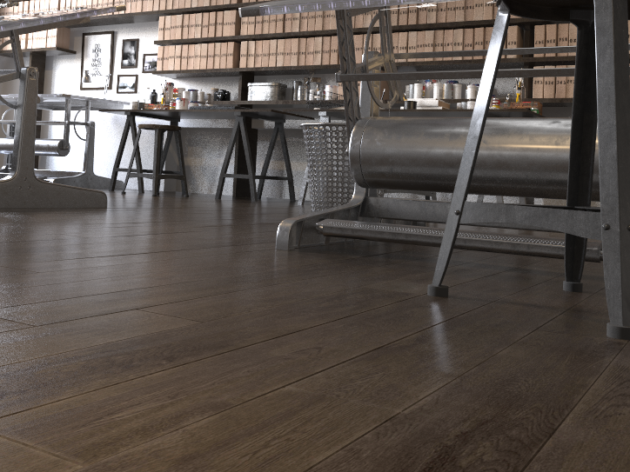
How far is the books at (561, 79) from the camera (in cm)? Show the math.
Edges: (561, 65), (560, 98)
True size ≈ 22.0 cm
Size in pixels = sqrt((561 - 560)^2 + (98 - 65)^2) = 33 px
Focal length ≈ 770 px
Distance = focal length * true size / size in pixels = 770 * 22.0 / 33 = 513.3 cm
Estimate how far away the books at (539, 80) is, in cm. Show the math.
Edges: (538, 66), (537, 98)
True size ≈ 22.1 cm
Size in pixels = sqrt((538 - 537)^2 + (98 - 66)^2) = 32 px
Distance = focal length * true size / size in pixels = 770 * 22.1 / 32 = 531.8 cm
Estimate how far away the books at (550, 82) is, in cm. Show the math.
Edges: (549, 65), (549, 98)
True size ≈ 21.9 cm
Size in pixels = 98 - 65 = 33 px
Distance = focal length * true size / size in pixels = 770 * 21.9 / 33 = 511.0 cm
